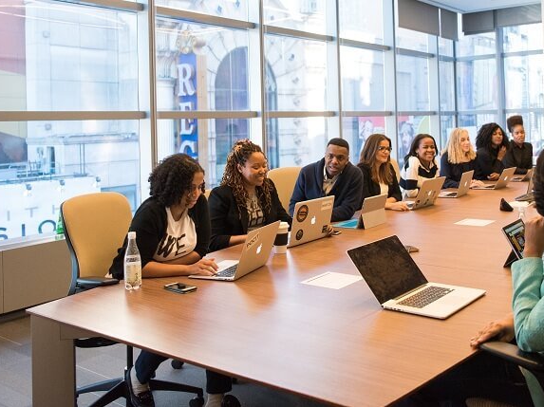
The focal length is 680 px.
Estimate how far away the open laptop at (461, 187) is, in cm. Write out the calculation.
Opposite edges: (442, 197), (473, 171)
Real size ≈ 33.5 cm
Size in pixels = sqrt((473 - 442)^2 + (197 - 171)^2) = 40 px
Depth = focal length * real size / size in pixels = 680 * 33.5 / 40 = 569.5 cm
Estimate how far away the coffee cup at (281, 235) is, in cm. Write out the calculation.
Opposite edges: (284, 221), (279, 253)
Real size ≈ 15.4 cm
Size in pixels = sqrt((284 - 279)^2 + (253 - 221)^2) = 32 px
Depth = focal length * real size / size in pixels = 680 * 15.4 / 32 = 327.2 cm
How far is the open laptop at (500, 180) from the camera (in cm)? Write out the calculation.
Opposite edges: (471, 187), (516, 170)
Real size ≈ 42.5 cm
Size in pixels = sqrt((516 - 471)^2 + (187 - 170)^2) = 48 px
Depth = focal length * real size / size in pixels = 680 * 42.5 / 48 = 602.1 cm
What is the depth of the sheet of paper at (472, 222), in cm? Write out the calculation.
Opposite edges: (457, 221), (491, 223)
Real size ≈ 21.0 cm
Size in pixels = sqrt((491 - 457)^2 + (223 - 221)^2) = 34 px
Depth = focal length * real size / size in pixels = 680 * 21.0 / 34 = 420.0 cm
